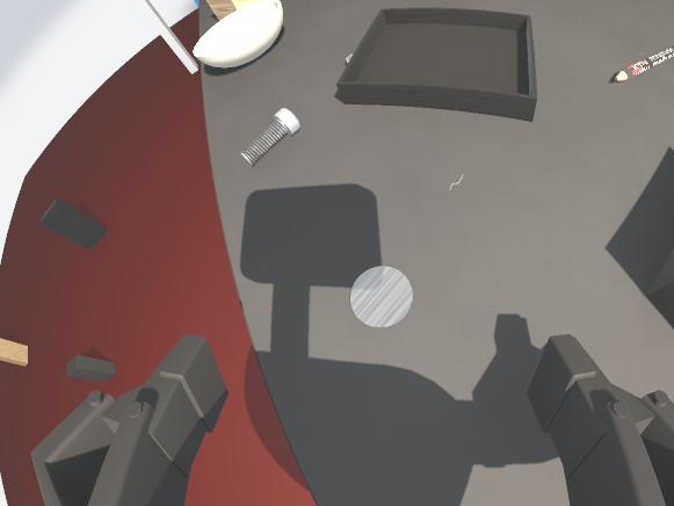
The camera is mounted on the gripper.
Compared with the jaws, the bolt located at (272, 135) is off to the left.
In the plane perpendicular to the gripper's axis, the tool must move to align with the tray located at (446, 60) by 40 mm right and 100 mm up.
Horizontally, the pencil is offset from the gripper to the right.
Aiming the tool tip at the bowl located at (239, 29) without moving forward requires 126 mm left and 154 mm up.
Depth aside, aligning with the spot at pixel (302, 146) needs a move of 41 mm left and 49 mm up.
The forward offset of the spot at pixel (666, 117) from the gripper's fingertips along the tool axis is 85 mm.
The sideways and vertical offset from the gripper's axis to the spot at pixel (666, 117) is 169 mm right and 89 mm up.
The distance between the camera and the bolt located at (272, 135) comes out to 162 mm.
